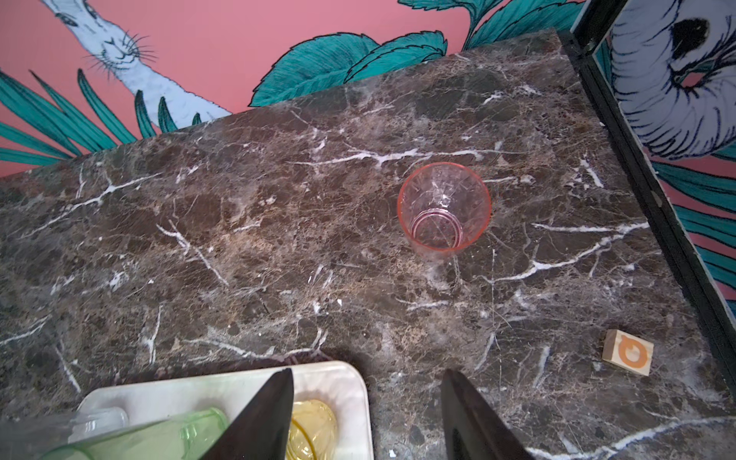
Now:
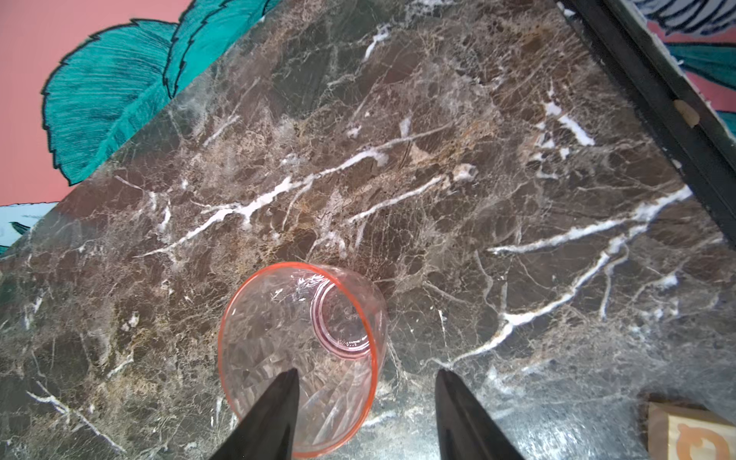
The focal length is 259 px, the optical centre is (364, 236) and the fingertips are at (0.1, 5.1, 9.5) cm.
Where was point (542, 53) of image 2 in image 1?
[584, 135]
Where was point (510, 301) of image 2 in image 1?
[538, 255]
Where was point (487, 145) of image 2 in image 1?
[544, 169]
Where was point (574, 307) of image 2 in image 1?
[575, 267]
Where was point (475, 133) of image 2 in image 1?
[538, 161]
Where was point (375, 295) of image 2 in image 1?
[457, 229]
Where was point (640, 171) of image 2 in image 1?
[625, 207]
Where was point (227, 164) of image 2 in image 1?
[376, 129]
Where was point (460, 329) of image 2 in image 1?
[504, 263]
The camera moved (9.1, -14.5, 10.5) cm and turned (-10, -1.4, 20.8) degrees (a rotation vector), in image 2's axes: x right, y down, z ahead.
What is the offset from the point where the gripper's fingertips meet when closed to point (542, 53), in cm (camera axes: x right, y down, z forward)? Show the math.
Match in image 1: (584, 135)
Lens distortion: small
Corrected for the turn = (584, 135) rotated by (10, 1.4, -20.8) degrees = (556, -10)
Disparity in y = -10 - 53 = -63 px
Pixels from centre = -10 - 236 = -246 px
Depth = (focal length · move down - pixels from centre · move ahead) / disparity = (259 · (-14.5) - (-246) · 10.5) / (-63) = (-3755.5 - (-2583)) / (-63) = -1172.5 / (-63) = 18.6 cm
Right of the camera ≈ 12.8 cm
Down from the camera ≈ -12.3 cm
Offset = (right, down, depth) - fingertips = (12.8, -12.3, 18.6) - (0.1, 5.1, 9.5) = (12.7, -17.4, 9.1) cm
Between the fingers? no
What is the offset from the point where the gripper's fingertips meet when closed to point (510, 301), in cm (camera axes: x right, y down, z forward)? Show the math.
Match in image 1: (538, 255)
Lens distortion: small
Corrected for the turn = (538, 255) rotated by (10, 1.4, -20.8) degrees = (538, 144)
Disparity in y = 144 - 301 = -157 px
Pixels from centre = 144 - 236 = -92 px
Depth = (focal length · move down - pixels from centre · move ahead) / disparity = (259 · (-14.5) - (-92) · 10.5) / (-157) = (-3755.5 - (-966)) / (-157) = -2789.5 / (-157) = 17.8 cm
Right of the camera ≈ 10.1 cm
Down from the camera ≈ 4.2 cm
Offset = (right, down, depth) - fingertips = (10.1, 4.2, 17.8) - (0.1, 5.1, 9.5) = (10.0, -0.9, 8.3) cm
Between the fingers? no
